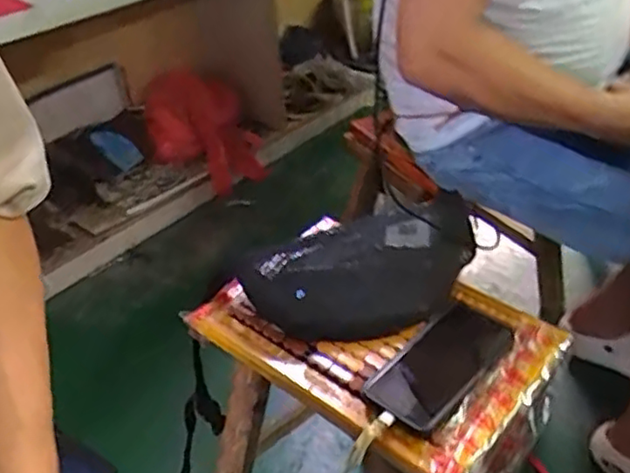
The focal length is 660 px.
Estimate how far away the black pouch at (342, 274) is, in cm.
75.4
